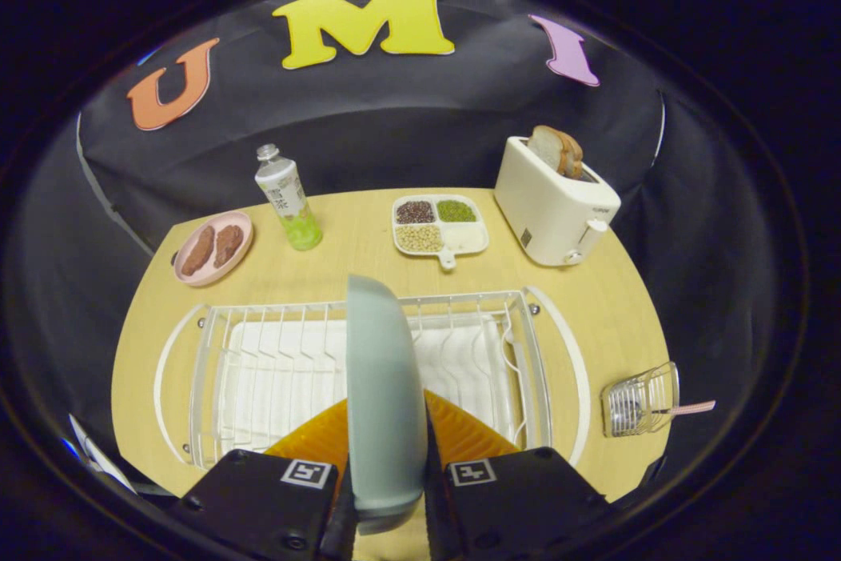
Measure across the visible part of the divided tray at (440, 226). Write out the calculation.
Physical size ≈ 17.6 cm
Edges: (392, 232), (488, 232)
Size in the image = 488 - 392 = 96 px
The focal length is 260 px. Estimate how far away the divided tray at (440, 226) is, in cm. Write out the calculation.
Distance from the camera = focal length * physical size / size in the image = 260 * 17.6 / 96 = 47.7 cm
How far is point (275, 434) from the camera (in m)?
0.26
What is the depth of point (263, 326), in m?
0.35
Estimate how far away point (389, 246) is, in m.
0.45
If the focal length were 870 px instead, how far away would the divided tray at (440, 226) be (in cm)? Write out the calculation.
Distance from the camera = focal length * physical size / size in the image = 870 * 17.6 / 96 = 159.5 cm
